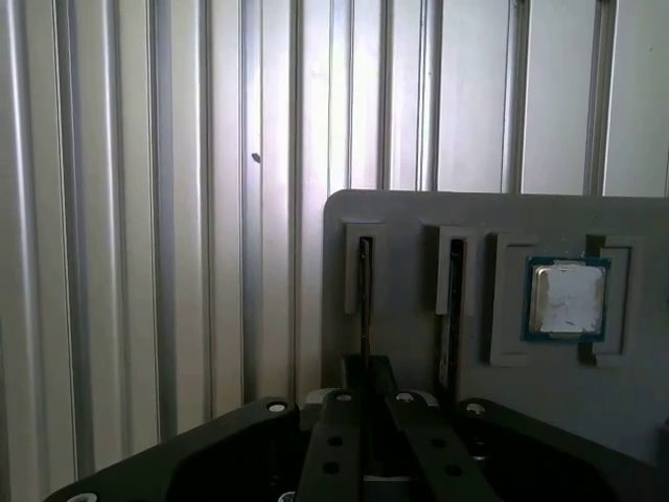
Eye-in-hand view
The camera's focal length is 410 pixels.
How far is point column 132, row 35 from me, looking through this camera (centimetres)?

The depth at point column 132, row 35 is 17.8 cm.

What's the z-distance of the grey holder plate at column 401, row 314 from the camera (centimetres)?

The grey holder plate at column 401, row 314 is at a depth of 18.5 cm.

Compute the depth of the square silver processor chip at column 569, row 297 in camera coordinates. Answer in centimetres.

In camera coordinates, the square silver processor chip at column 569, row 297 has a depth of 17.4 cm.

